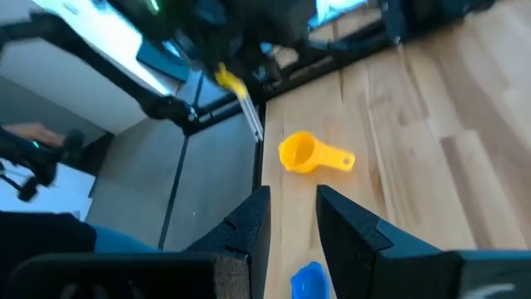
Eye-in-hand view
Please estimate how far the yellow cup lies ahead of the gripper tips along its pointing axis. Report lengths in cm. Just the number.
36.4
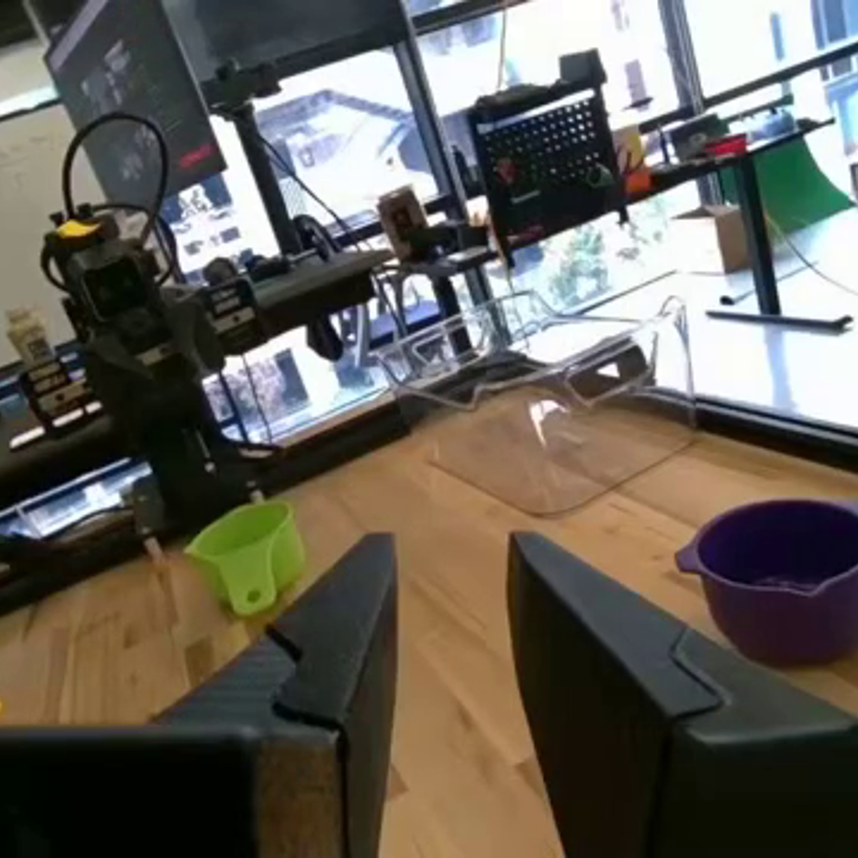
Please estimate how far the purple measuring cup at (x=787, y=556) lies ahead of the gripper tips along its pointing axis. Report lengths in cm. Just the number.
22.6
